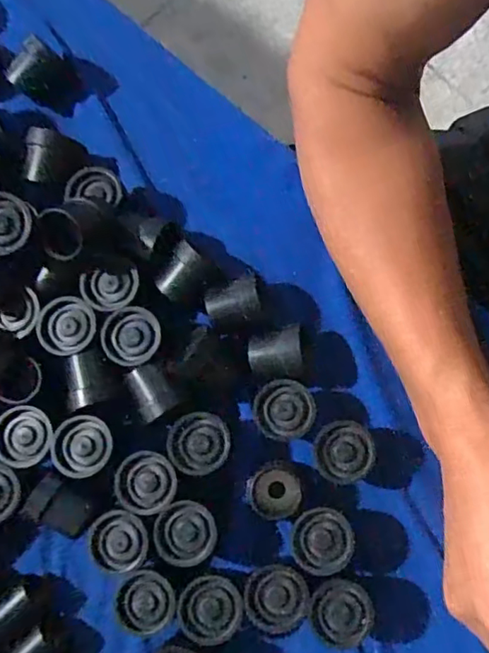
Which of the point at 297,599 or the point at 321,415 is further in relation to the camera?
the point at 321,415

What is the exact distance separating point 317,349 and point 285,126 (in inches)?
39.22

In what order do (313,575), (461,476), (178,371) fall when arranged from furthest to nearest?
1. (178,371)
2. (313,575)
3. (461,476)

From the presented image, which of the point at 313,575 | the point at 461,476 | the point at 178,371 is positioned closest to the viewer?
the point at 461,476

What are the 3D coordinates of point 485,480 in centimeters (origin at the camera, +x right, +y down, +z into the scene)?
(11.6, 7.4, 25.4)

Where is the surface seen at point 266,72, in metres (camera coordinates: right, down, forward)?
(0.053, -0.526, 1.193)

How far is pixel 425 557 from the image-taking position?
322 mm

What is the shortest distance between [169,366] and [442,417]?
0.528 feet

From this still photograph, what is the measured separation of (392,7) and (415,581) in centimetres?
30.7

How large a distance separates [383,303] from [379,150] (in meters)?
0.085

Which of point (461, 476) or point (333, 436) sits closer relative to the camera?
point (461, 476)

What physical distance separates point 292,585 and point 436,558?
8.9 cm

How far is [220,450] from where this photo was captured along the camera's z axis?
328mm

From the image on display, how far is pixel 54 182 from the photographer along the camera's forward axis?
38.3cm

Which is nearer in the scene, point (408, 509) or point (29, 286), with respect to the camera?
point (408, 509)

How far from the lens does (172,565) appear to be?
1.053 feet

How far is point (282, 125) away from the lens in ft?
4.088

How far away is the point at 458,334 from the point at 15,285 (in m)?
0.264

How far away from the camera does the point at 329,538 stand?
12.16 inches

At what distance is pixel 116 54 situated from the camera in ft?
1.371

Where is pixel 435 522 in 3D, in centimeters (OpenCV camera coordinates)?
(11.7, 11.9, 32.4)

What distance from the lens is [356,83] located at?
29.8 cm

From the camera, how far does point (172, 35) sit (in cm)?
116.1
